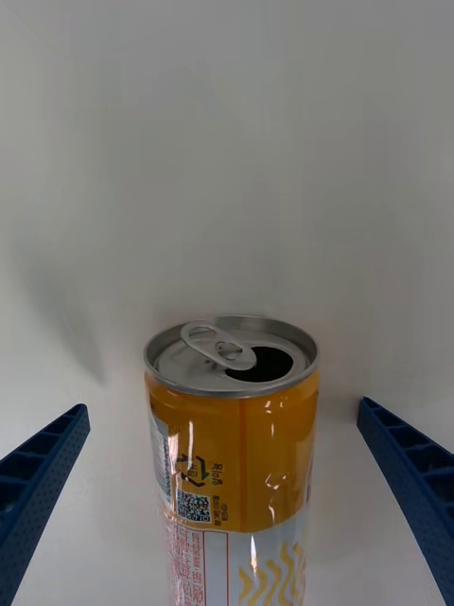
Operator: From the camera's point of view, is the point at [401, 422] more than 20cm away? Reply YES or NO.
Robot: NO
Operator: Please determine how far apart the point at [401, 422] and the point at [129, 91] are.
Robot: The distance is about 13.8cm.
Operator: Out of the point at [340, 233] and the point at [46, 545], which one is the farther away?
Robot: Farther: the point at [46, 545]
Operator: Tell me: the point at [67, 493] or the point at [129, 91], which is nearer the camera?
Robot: The point at [129, 91] sits closer.
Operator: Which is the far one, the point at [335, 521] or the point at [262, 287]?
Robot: The point at [335, 521].
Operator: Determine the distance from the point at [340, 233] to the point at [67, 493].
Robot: About 17.4cm.
